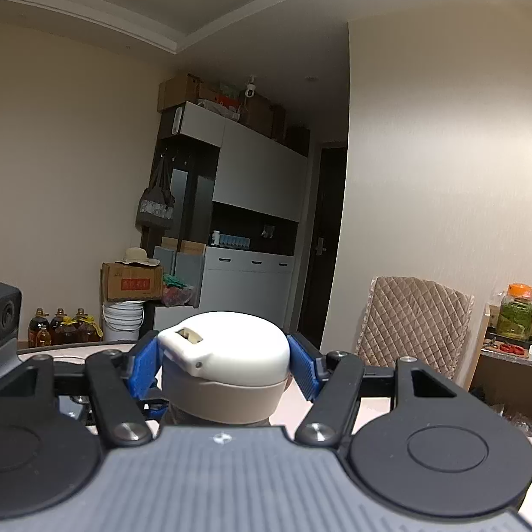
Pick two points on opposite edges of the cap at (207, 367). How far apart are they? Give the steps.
Physical size: about 5.3 cm
Opposite edges: (163, 367), (289, 367)
Apparent size = 289 - 163 = 126 px
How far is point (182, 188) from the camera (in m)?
2.655
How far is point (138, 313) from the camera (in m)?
2.228
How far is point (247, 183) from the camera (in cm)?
269.0
